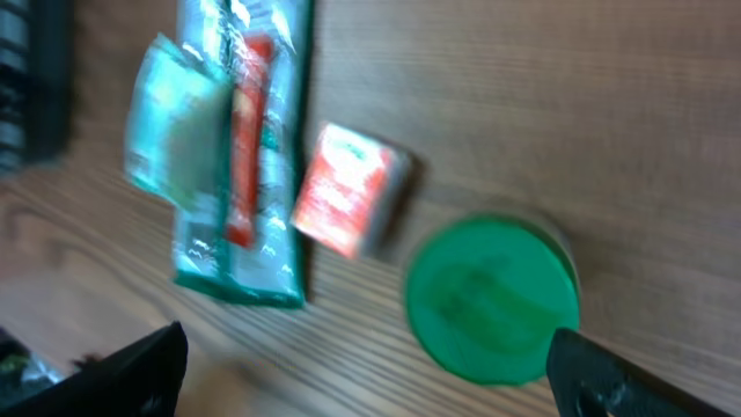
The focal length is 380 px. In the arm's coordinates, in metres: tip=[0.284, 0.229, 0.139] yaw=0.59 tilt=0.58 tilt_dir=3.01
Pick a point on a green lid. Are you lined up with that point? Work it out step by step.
Green lid: pixel (492, 297)
Going straight down, the gripper lands at: (436, 286)
Error right in the picture ≈ 0.021 m
Error up in the picture ≈ -0.002 m
Picture right, in the arm's axes = (cos(yaw), sin(yaw)) = (cos(0.59), sin(0.59)) = (0.831, 0.556)
Picture up, in the arm's axes = (-sin(yaw), cos(yaw)) = (-0.556, 0.831)
Move = error right · picture right + error up · picture up = 0.021 · (0.831, 0.556) + (-0.002) · (-0.556, 0.831) = (0.019, 0.010) m
Target = tip + move = (0.284, 0.229) + (0.019, 0.010) = (0.303, 0.239) m
Distance to move = √(0.019² + 0.010²) = 0.021 m
Lined up (within 0.02 m)? 0.021 ≥ 0.02, so no
